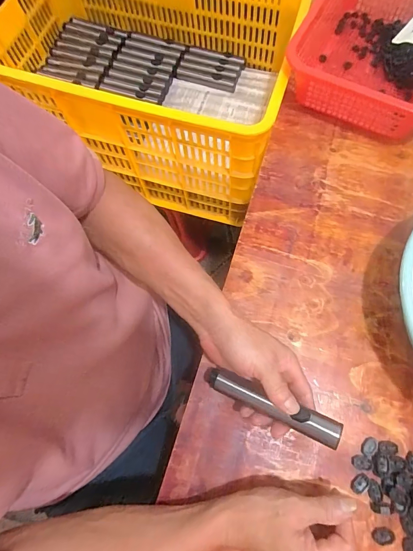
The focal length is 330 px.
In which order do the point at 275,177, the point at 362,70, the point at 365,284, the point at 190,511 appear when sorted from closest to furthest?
the point at 190,511, the point at 365,284, the point at 275,177, the point at 362,70

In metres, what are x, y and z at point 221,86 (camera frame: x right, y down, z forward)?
(0.041, -0.432, 0.735)

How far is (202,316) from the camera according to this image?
364 millimetres

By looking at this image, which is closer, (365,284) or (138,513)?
(138,513)

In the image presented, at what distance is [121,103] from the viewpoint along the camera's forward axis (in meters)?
0.47

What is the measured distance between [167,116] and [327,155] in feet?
0.82

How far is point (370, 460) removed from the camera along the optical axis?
37.7 centimetres

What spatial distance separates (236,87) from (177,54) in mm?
160

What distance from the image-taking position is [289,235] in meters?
0.46

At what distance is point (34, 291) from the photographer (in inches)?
9.99

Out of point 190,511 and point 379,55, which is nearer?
point 190,511

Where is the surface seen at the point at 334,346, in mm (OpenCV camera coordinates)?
(169, 89, 420)

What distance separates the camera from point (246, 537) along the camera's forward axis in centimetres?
32.5

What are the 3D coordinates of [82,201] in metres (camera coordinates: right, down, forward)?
(-0.123, -0.077, 0.351)

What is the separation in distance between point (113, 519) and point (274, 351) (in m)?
0.24

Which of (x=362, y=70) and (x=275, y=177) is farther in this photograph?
(x=362, y=70)

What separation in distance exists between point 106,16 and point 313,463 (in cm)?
96.3

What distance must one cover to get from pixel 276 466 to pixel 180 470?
111 mm

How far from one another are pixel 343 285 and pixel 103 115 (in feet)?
1.47

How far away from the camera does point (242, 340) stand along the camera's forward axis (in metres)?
0.34

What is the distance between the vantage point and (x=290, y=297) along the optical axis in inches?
17.40

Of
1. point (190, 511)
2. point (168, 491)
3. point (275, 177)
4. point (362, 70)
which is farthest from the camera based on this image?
point (362, 70)

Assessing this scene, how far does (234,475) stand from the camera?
392 mm
